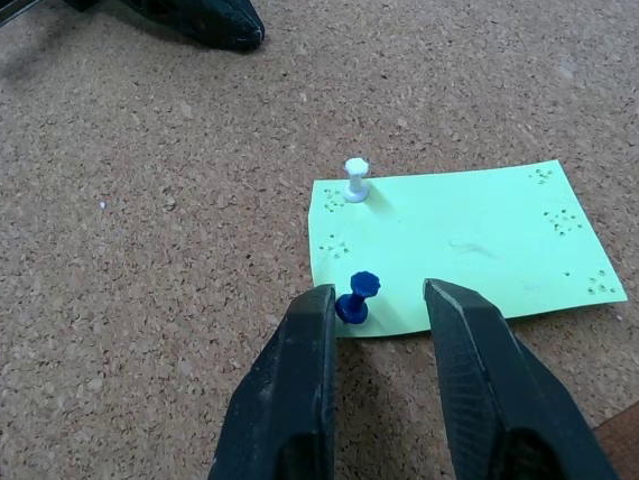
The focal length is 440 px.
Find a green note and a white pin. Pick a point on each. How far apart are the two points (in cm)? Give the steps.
Green note: at (507, 233), depth ≈ 12.3 cm
White pin: at (358, 166), depth ≈ 12.2 cm
Difference across the image ≈ 4.6 cm
Depth difference = 12.3 - 12.2 = 0.1 cm
Straight-line distance = √(difference across the image² + depth difference²) = √(4.6² + 0.1²) = 4.6 cm
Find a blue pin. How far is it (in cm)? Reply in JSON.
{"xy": [350, 306], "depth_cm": 10.8}
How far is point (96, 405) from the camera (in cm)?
10.4
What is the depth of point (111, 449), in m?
0.10
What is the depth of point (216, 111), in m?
0.15
